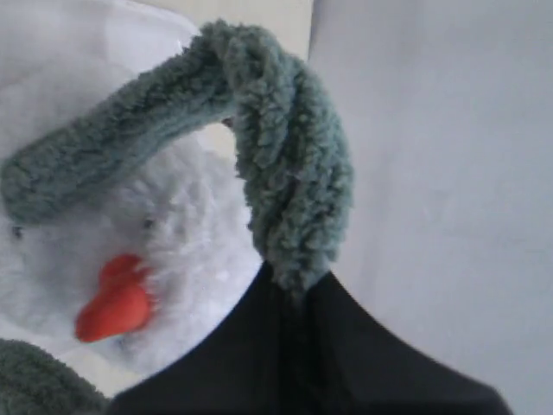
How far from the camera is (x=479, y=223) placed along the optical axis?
0.42 m

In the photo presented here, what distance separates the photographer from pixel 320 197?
10.8 cm

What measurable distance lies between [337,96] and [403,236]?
0.572ft

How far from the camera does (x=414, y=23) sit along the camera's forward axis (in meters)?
0.41

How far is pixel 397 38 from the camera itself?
428 millimetres

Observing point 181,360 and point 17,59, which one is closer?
point 181,360

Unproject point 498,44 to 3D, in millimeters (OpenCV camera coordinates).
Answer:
(195, -127, 375)

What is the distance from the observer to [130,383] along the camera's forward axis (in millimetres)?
395

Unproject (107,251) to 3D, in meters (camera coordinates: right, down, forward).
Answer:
(-0.074, 0.027, 0.188)

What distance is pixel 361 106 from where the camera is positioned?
471 millimetres

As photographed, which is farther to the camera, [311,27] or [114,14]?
[311,27]

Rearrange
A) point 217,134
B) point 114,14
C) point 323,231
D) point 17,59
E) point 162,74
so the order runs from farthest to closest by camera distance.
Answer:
point 217,134 > point 114,14 > point 17,59 > point 162,74 > point 323,231

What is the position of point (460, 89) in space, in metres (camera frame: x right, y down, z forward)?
(0.174, -0.095, 0.404)

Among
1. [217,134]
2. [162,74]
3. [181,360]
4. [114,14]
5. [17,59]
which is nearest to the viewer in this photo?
[181,360]

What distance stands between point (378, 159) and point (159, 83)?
0.36 meters

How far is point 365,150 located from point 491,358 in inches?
9.91

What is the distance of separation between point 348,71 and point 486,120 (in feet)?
0.50

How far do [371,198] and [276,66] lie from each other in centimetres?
39.5

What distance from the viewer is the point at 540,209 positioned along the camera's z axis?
15.19 inches

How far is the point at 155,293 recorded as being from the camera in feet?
0.56

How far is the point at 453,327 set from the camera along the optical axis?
1.508 ft

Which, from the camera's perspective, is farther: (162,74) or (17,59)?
(17,59)

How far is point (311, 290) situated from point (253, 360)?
0.03m
